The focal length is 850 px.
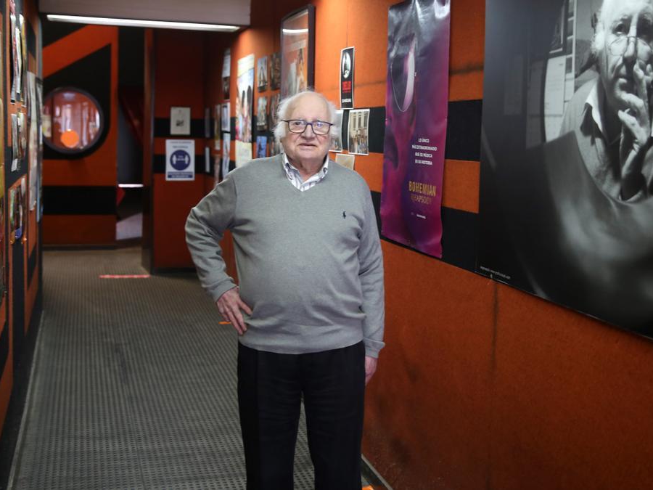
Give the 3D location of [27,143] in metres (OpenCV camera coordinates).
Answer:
(-1.79, -0.61, 5.11)

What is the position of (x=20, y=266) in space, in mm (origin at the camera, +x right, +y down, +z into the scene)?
(-1665, 115, 4649)

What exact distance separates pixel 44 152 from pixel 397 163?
8.16m

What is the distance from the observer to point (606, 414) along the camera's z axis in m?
2.01

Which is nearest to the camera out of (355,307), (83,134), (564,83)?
(564,83)

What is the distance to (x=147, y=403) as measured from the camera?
4.75m

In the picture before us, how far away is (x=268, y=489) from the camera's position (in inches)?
101

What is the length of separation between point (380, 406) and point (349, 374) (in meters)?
1.23

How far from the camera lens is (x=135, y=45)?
1107 cm

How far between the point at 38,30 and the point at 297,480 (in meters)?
4.47

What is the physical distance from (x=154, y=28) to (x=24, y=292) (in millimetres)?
4396

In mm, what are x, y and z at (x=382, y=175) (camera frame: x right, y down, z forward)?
(234, -293, 3567)

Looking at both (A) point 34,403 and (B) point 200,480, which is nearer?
(B) point 200,480

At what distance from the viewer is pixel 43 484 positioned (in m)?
3.59

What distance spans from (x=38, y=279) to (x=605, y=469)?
18.4 ft

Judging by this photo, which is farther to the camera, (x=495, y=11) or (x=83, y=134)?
(x=83, y=134)

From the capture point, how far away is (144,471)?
12.3 feet

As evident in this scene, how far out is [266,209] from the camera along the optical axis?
2448 mm

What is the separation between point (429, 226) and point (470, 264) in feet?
1.16

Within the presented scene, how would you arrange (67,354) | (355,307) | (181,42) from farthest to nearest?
(181,42) → (67,354) → (355,307)

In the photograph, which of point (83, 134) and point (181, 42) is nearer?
point (181, 42)

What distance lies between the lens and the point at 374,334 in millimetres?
2619

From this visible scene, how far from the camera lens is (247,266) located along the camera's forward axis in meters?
2.49
